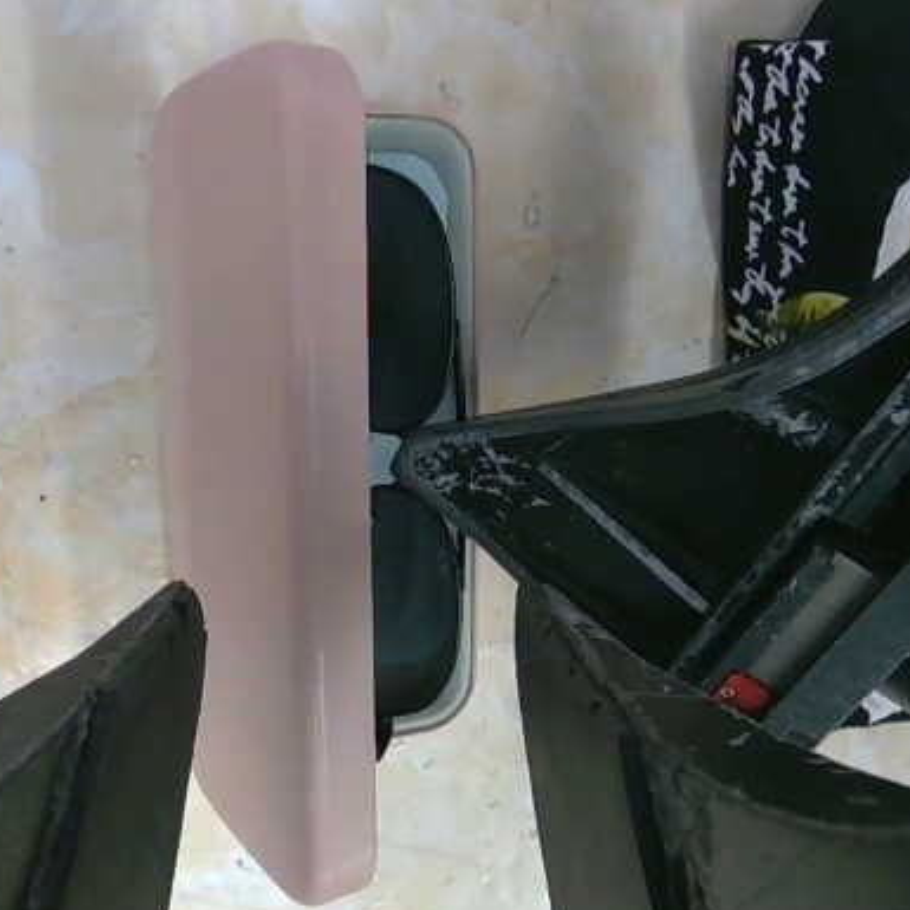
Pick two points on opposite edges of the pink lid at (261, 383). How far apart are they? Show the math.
Physical span ≈ 15.4 cm
Edge pixels: (257, 48), (269, 875)
Span in pixels = sqrt((269 - 257)^2 + (875 - 48)^2) = 827 px
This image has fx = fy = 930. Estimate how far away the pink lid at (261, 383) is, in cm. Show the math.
Depth = focal length * physical span / span in pixels = 930 * 15.4 / 827 = 17.3 cm
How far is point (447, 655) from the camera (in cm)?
26.9
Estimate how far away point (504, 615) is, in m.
0.28
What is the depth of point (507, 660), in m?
0.28
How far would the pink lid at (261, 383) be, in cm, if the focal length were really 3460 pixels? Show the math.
Depth = focal length * physical span / span in pixels = 3460 * 15.4 / 827 = 64.4 cm
